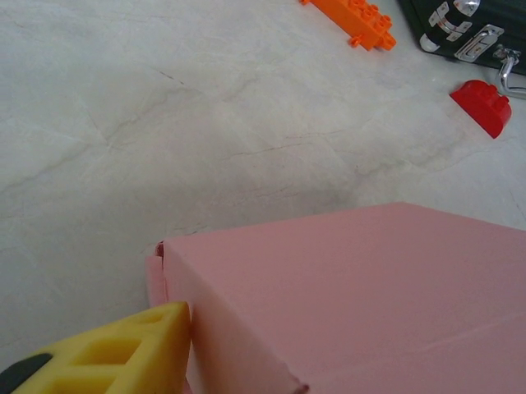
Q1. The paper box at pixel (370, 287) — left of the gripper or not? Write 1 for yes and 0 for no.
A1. 0

